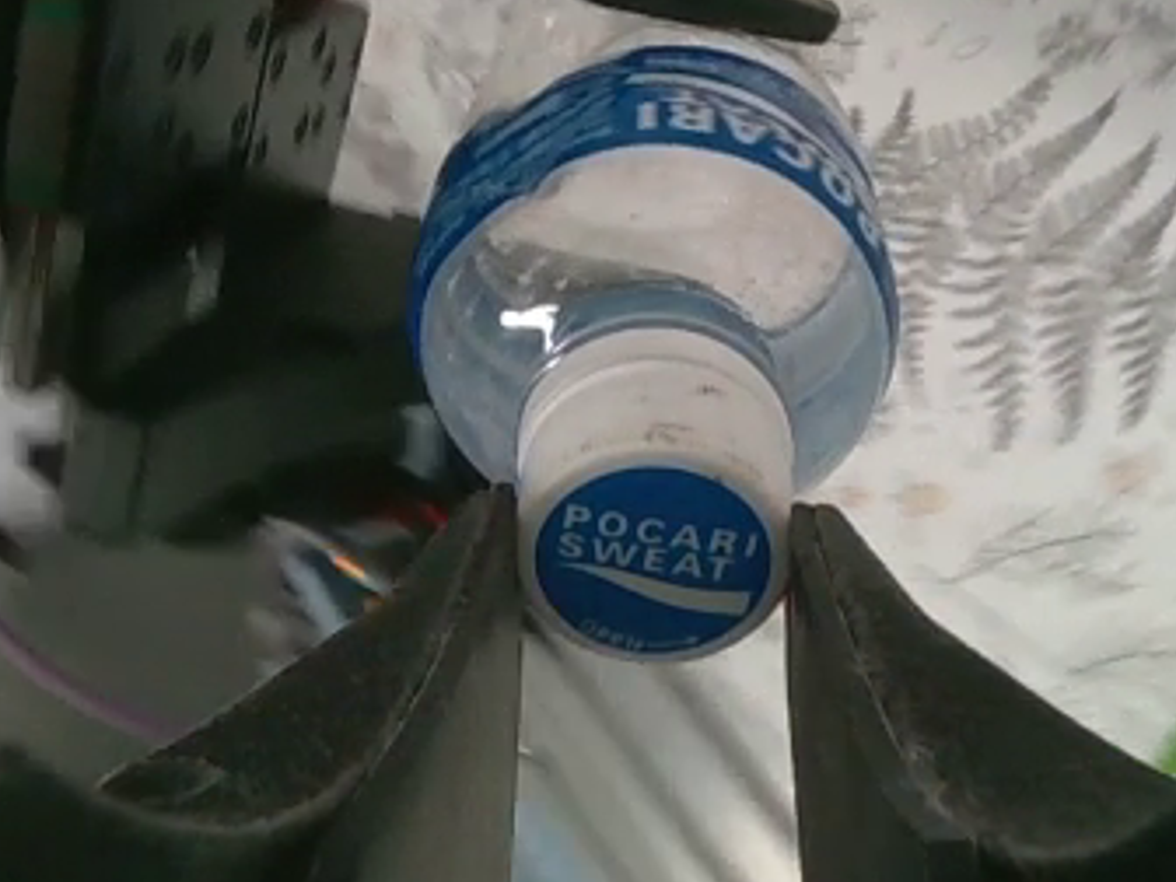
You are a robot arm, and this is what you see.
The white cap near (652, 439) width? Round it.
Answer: approx. 3 cm
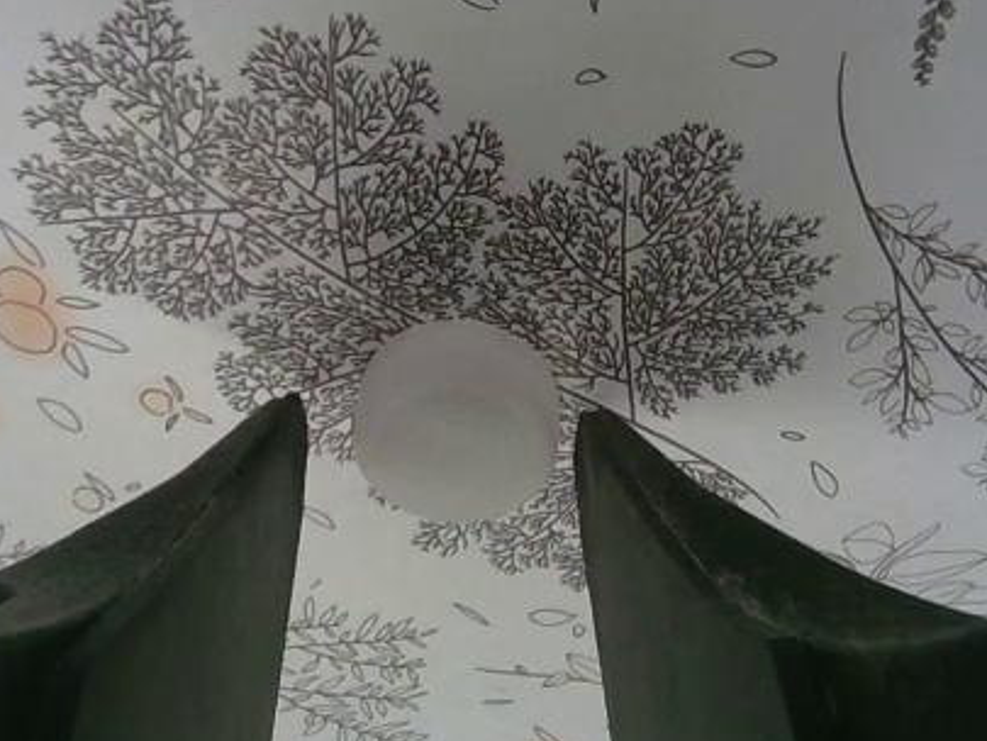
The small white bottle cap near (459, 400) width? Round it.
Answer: approx. 3 cm
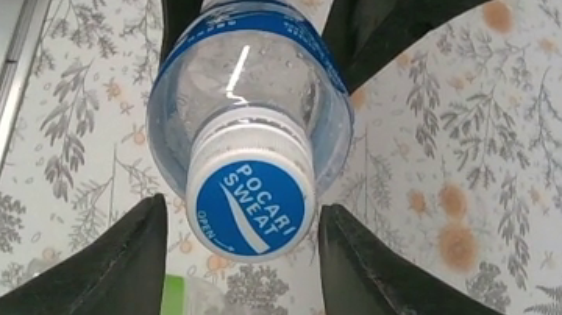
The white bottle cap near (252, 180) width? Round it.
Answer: approx. 3 cm
